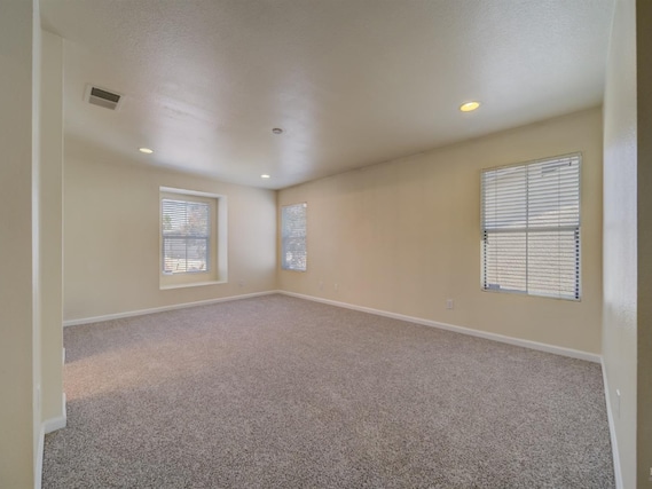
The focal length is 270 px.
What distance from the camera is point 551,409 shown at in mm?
1970

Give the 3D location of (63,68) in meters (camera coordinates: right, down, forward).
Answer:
(-1.85, -1.24, 1.90)

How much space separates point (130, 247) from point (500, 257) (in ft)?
17.9

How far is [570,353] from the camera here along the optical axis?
2.85 meters

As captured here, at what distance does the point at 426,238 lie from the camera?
156 inches

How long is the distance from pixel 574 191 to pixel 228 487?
12.5 feet

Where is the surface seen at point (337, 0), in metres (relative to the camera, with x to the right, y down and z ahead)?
(0.06, -1.30, 1.45)

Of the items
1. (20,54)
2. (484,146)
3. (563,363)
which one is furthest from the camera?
(484,146)

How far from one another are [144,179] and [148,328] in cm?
249

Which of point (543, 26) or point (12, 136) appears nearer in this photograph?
point (12, 136)

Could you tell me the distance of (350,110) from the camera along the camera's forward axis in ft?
8.82

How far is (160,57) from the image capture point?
1.88 metres

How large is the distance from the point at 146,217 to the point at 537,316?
228 inches

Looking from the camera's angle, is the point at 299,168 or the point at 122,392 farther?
the point at 299,168

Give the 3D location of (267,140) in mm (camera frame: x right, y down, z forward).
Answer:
(-735, -1307, 3422)

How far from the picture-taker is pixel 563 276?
2939mm

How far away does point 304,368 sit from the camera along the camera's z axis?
8.61 feet

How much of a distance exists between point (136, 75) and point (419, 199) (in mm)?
3500

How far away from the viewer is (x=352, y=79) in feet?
7.11

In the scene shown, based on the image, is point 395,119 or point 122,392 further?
point 395,119

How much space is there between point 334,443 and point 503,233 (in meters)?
2.99

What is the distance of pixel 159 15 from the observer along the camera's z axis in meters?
1.53

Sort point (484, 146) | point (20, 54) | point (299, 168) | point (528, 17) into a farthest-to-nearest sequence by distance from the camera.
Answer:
1. point (299, 168)
2. point (484, 146)
3. point (528, 17)
4. point (20, 54)
